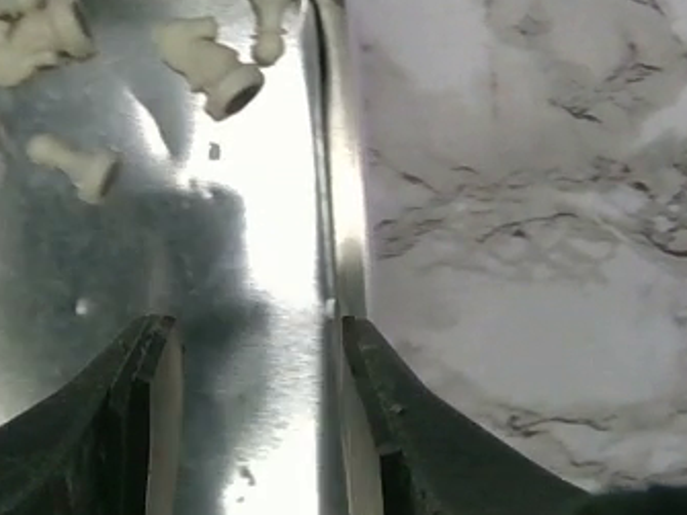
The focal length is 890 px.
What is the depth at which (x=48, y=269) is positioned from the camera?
0.784ft

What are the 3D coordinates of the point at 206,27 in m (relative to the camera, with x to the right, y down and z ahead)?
(-0.037, -0.062, 0.235)

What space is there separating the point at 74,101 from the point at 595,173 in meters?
0.152

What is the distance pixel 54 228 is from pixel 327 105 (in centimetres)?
8.3

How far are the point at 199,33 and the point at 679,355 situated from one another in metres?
0.171

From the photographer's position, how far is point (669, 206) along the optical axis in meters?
0.273

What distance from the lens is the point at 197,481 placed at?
0.249m

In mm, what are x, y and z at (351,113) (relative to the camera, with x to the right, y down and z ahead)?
(2, -40, 244)

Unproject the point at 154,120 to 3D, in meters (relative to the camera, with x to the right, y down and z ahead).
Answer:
(-0.052, -0.038, 0.242)

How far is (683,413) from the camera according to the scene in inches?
10.93

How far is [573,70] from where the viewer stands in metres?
0.266

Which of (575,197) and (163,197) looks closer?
(163,197)

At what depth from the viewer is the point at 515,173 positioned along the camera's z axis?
0.264 m

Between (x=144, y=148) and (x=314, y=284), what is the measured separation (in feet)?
0.199

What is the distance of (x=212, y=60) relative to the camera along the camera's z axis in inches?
9.14

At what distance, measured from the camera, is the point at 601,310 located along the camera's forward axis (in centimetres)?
27.1

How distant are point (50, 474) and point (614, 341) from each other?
0.219 m

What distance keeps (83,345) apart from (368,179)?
9.2cm

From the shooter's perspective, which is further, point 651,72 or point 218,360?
point 651,72

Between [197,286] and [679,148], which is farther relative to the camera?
[679,148]

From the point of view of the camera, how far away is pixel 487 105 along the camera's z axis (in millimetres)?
261
